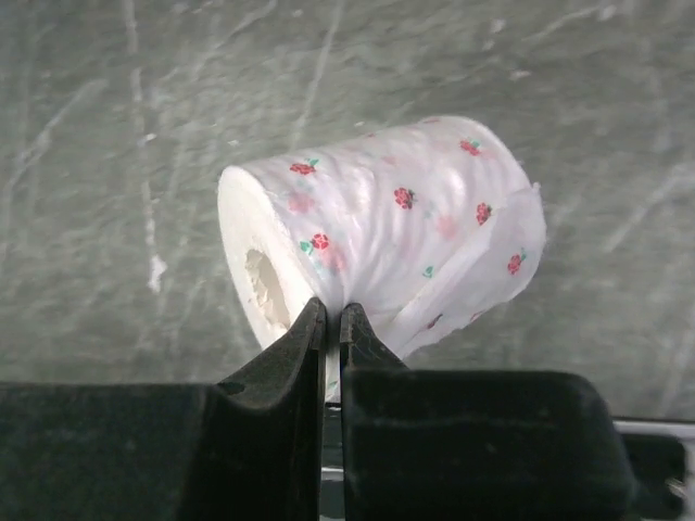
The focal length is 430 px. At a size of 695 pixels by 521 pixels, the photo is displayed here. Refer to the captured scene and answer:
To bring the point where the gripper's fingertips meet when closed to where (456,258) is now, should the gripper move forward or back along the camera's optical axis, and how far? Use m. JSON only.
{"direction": "forward", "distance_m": 0.019}

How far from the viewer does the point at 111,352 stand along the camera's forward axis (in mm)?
443

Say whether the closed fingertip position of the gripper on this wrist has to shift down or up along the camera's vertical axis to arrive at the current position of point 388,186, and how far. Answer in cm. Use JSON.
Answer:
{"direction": "up", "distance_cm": 4.4}

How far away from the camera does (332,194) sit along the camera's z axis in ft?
0.506

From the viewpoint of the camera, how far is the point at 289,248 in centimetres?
14.5

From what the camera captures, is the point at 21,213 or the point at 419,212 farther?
the point at 21,213

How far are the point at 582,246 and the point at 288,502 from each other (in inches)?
13.67

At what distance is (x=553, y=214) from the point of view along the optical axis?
34.0cm

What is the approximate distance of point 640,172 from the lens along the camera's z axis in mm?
324

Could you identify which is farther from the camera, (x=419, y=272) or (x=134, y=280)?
(x=134, y=280)

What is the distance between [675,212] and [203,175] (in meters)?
0.395

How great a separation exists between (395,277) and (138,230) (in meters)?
0.347

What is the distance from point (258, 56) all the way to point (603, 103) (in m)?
0.284

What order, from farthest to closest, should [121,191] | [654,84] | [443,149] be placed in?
1. [121,191]
2. [654,84]
3. [443,149]

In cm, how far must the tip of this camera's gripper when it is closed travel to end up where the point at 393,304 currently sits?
2.0

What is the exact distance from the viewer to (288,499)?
50 mm

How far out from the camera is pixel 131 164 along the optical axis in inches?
16.10

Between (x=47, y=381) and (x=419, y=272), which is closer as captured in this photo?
(x=419, y=272)

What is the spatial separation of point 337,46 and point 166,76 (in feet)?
0.533

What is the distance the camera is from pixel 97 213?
424 millimetres

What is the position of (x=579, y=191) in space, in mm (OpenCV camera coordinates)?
(176, -52, 334)

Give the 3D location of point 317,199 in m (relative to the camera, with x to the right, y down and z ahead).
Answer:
(-0.014, -0.021, 0.152)

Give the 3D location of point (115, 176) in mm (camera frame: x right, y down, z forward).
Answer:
(-235, -79, 414)

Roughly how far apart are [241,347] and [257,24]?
0.963 feet

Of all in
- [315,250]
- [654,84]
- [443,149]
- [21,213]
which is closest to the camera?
[315,250]

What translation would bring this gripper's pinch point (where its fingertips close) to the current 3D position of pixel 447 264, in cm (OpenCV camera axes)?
(3.9, -1.4, 1.8)

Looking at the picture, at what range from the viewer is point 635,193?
0.327 m
